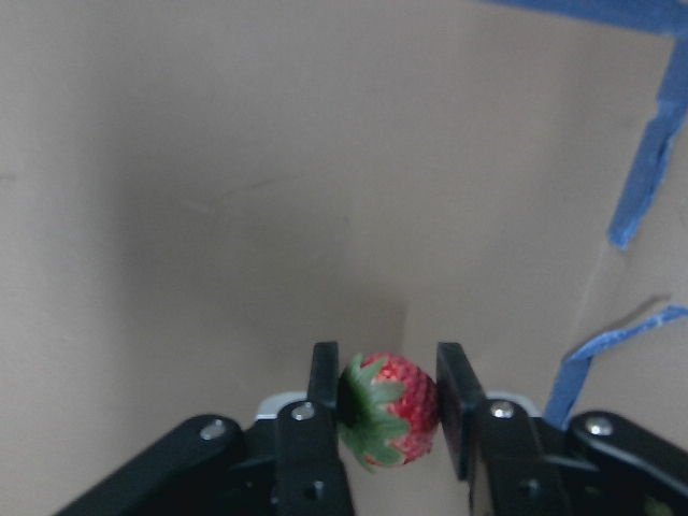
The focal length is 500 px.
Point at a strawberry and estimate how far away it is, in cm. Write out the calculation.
Location: (388, 418)
Edges: (384, 353), (390, 465)
Apparent size = √((390 - 384)² + (465 - 353)²) = 112 px
True size ≈ 3.1 cm
Distance = focal length · true size / apparent size = 500 · 3.1 / 112 = 13.8 cm
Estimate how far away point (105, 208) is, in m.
0.154
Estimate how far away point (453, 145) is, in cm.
14.4
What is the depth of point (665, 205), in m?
0.147
